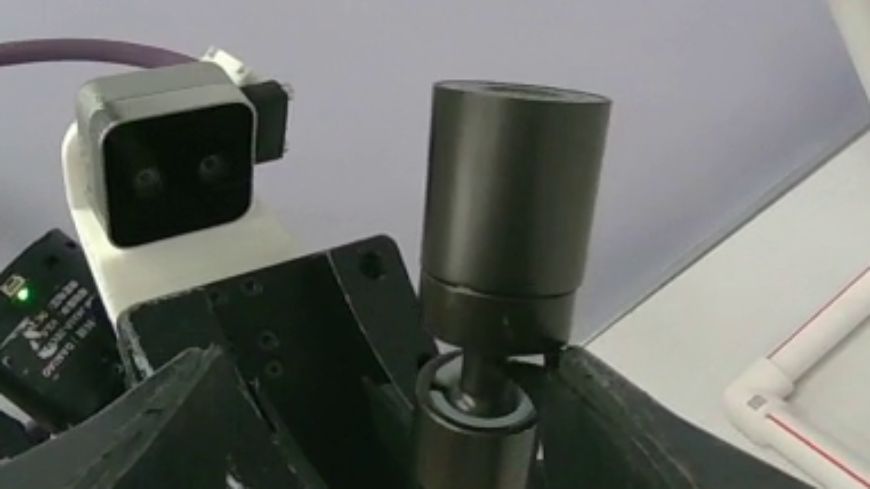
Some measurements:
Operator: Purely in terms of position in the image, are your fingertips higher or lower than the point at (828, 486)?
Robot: Higher.
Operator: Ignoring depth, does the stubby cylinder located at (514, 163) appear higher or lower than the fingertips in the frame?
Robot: Higher.
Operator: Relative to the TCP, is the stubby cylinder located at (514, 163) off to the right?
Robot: Yep.
